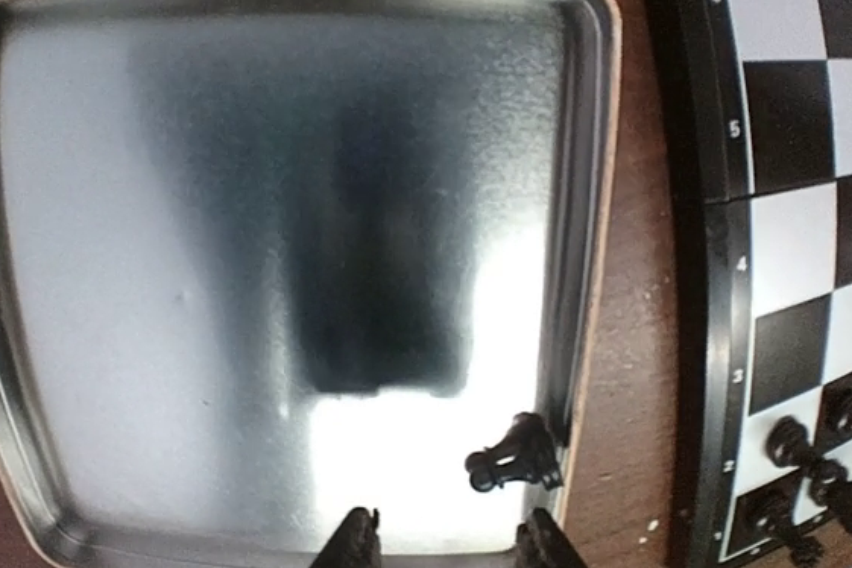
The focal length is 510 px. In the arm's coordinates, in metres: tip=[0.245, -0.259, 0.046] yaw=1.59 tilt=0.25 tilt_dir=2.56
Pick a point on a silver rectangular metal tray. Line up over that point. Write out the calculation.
Silver rectangular metal tray: pixel (275, 205)
Spot straight below the gripper: (428, 436)
Gap right in the picture ≈ -0.035 m
Gap up in the picture ≈ 0.062 m
Picture right, in the arm's axes = (cos(yaw), sin(yaw)) = (cos(1.59), sin(1.59)) = (-0.019, 1.000)
Picture up, in the arm's axes = (-sin(yaw), cos(yaw)) = (-1.000, -0.019)
Move = gap right × picture right + gap up × picture up = -0.035 × (-0.019, 1.000) + 0.062 × (-1.000, -0.019) = (-0.061, -0.036) m
Goal = tip + move = (0.245, -0.259) + (-0.061, -0.036) = (0.184, -0.295) m
Length of the move = √((-0.061)² + (-0.036)²) = 0.071 m
Lined up to begin with (within 0.02 m)? 0.071 ≥ 0.02, so no
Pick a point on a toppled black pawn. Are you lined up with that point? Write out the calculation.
Toppled black pawn: pixel (526, 456)
Spot straight below the gripper: (428, 436)
Gap right in the picture ≈ 0.023 m
Gap up in the picture ≈ -0.001 m
Picture right, in the arm's axes = (cos(yaw), sin(yaw)) = (cos(1.59), sin(1.59)) = (-0.019, 1.000)
Picture up, in the arm's axes = (-sin(yaw), cos(yaw)) = (-1.000, -0.019)
Move = gap right × picture right + gap up × picture up = 0.023 × (-0.019, 1.000) + (-0.001) × (-1.000, -0.019) = (0.001, 0.023) m
Goal = tip + move = (0.245, -0.259) + (0.001, 0.023) = (0.246, -0.236) m
Length of the move = √(0.001² + 0.023²) = 0.023 m
Lined up (within 0.02 m)? 0.023 ≥ 0.02, so no
